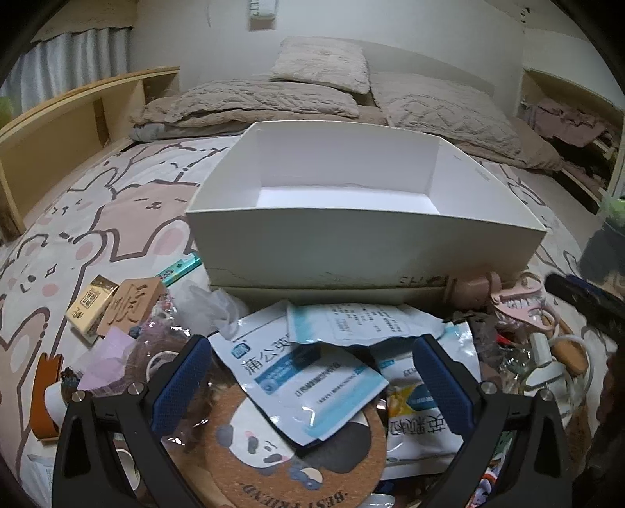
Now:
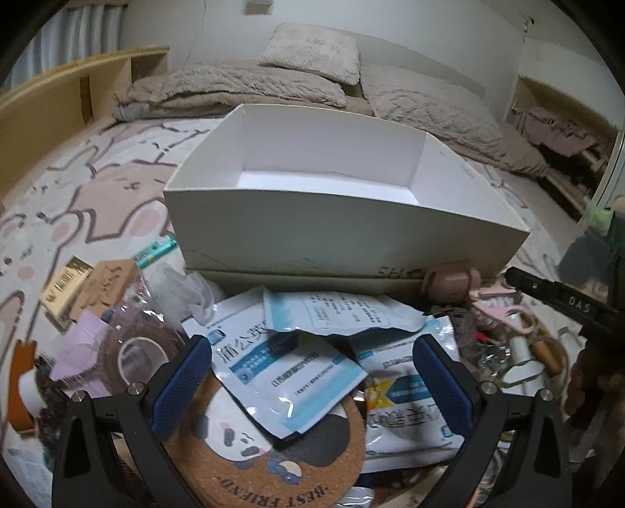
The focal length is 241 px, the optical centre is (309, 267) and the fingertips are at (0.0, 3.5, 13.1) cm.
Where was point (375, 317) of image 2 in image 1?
[396, 326]
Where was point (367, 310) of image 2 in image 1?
[388, 320]
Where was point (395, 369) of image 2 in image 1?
[416, 376]
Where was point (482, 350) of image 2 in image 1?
[503, 354]
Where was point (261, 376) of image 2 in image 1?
[285, 387]
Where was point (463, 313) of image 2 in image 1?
[484, 318]
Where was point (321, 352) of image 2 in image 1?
[343, 362]
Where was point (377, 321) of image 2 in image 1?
[398, 330]
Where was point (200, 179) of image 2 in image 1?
[221, 200]
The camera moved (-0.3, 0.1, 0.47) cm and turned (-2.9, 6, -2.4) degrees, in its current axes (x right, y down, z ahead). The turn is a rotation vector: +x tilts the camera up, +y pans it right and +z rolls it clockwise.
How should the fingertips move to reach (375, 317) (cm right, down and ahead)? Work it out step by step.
In image 1: (396, 326)
Lens distortion: too large to triangulate
Estimated depth ≈ 13.6 cm
Right of the camera ≈ 3.9 cm
Down from the camera ≈ 2.9 cm
Offset = (right, down, depth) − fingertips = (3.9, 2.9, 13.6) − (0.0, 3.5, 13.1) = (3.9, -0.6, 0.5) cm
Would closing now pinch that exact spot? maybe
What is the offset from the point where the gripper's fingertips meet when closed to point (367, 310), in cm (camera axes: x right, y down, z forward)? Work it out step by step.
In image 1: (388, 320)
Lens distortion: too large to triangulate
Estimated depth ≈ 14.3 cm
Right of the camera = (x − centre x) × depth ÷ focal length = (367 − 309) × 14.3 ÷ 241 = 3.4 cm
Down from the camera = (y − centre y) × depth ÷ focal length = (310 − 267) × 14.3 ÷ 241 = 2.6 cm
Offset = (right, down, depth) − fingertips = (3.4, 2.6, 14.3) − (0.0, 3.5, 13.1) = (3.4, -0.9, 1.2) cm
Would closing now pinch that exact spot? maybe
